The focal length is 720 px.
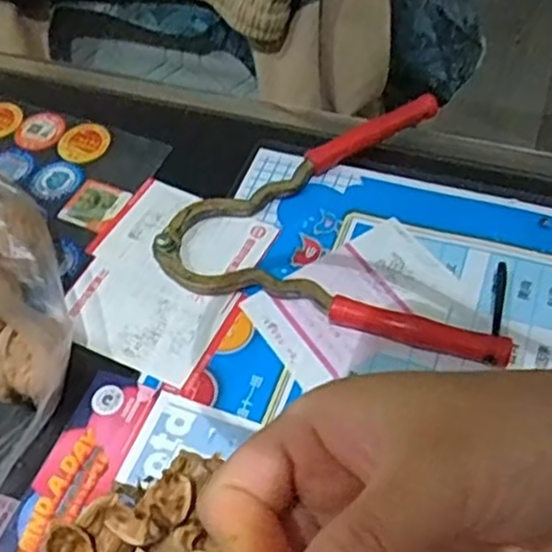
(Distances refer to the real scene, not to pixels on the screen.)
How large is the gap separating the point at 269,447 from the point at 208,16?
0.558 metres

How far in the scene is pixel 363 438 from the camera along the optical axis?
0.174 metres

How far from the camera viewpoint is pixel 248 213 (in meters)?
0.380

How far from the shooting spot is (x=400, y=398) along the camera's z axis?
0.585 feet

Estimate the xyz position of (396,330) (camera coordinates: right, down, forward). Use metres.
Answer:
(0.054, 0.024, 0.324)

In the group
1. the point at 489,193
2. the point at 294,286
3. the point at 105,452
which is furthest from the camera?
the point at 489,193

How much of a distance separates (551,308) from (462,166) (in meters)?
0.101

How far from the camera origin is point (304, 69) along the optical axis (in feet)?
2.138

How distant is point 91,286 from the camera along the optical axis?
36.1cm

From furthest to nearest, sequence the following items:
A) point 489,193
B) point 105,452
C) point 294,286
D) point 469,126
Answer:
point 469,126 > point 489,193 > point 294,286 > point 105,452

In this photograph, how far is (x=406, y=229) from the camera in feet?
1.208

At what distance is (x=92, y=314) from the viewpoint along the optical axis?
1.148 ft

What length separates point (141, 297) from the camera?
354mm

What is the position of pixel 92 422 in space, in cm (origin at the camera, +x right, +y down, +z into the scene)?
(-8.1, 6.5, 31.6)

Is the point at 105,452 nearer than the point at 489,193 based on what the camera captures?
Yes

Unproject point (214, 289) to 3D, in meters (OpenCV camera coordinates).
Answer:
(-0.030, 0.007, 0.348)

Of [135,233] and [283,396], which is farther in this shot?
[135,233]

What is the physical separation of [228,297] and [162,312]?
33mm

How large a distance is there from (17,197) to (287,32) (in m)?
0.353

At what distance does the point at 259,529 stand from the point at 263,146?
27.9 centimetres

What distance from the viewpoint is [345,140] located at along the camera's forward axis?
396 millimetres

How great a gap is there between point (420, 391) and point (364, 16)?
522mm

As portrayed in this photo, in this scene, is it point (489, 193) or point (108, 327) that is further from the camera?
point (489, 193)
